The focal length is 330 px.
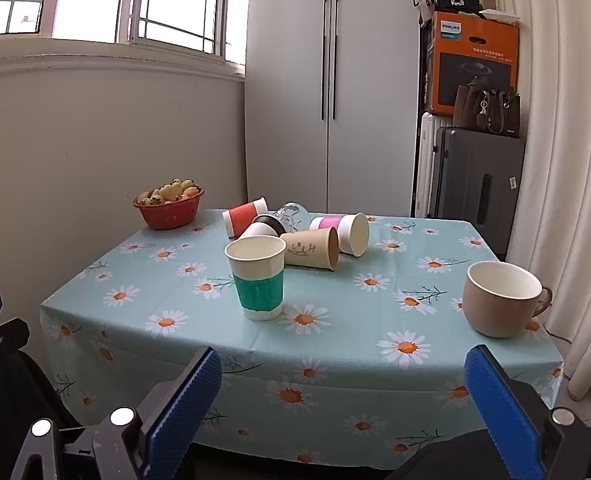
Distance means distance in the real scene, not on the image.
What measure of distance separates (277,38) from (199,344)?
1.828m

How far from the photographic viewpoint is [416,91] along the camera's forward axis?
1.590 metres

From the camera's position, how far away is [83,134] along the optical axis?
2.571ft

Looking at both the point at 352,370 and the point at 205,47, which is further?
the point at 205,47

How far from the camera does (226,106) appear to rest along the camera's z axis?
1.695m

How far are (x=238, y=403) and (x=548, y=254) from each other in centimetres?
119.4

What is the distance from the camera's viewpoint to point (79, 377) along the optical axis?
0.438 metres

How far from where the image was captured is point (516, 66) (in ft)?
3.760

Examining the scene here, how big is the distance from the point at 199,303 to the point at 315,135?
1564mm

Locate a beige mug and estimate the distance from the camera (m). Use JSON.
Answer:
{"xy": [501, 299], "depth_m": 0.297}

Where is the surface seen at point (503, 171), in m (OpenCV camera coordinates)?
(0.885, -0.317, 1.173)

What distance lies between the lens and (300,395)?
35.4 cm

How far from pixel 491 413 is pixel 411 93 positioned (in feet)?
6.083

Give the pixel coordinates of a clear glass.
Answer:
(292, 213)

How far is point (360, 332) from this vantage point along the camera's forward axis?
37.2 centimetres

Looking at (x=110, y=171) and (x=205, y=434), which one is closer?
(x=205, y=434)

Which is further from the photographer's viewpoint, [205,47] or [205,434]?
[205,47]

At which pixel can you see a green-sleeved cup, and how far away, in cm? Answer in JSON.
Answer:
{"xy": [256, 276], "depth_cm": 37.4}

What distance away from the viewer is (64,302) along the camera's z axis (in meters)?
0.448

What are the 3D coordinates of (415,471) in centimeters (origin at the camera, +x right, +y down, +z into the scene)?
(7.7, 15.7, 16.8)
